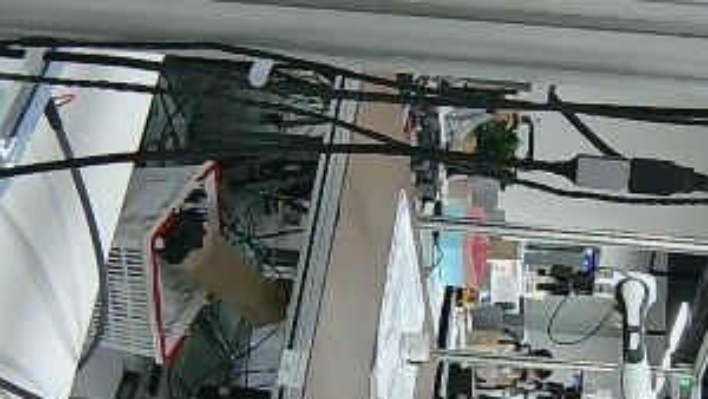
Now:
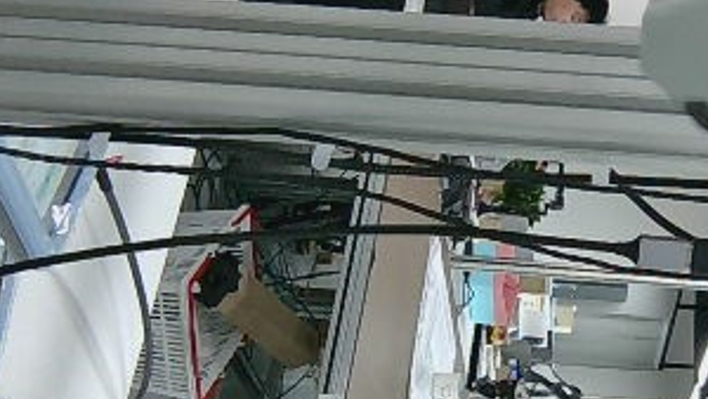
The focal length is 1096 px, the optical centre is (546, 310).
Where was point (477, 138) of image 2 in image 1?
[418, 54]
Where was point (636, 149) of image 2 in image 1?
[576, 67]
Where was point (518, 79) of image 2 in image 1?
out of view
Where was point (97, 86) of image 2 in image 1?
out of view
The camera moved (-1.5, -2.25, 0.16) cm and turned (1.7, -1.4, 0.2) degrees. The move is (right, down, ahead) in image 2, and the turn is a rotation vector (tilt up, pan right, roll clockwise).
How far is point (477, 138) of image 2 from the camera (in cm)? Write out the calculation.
Match in image 1: (418, 54)
Lens distortion: small
Without the rotation = (418, 54) rotated by (-1.7, 1.4, -0.2) degrees = (445, 89)
Disparity in y = 89 - 138 = -49 px
Pixels from centre = 89 - 310 = -221 px
Depth = (focal length * move down - pixels from centre * move ahead) / disparity = (1096 * (-2.25) - (-221) * 0.16) / (-49) = (-2466 - (-35.36)) / (-49) = -2430.64 / (-49) = 49.6 cm
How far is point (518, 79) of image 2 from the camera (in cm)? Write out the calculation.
Match in image 1: out of view, so can't triangulate
Depth by eye: about 49.5 cm
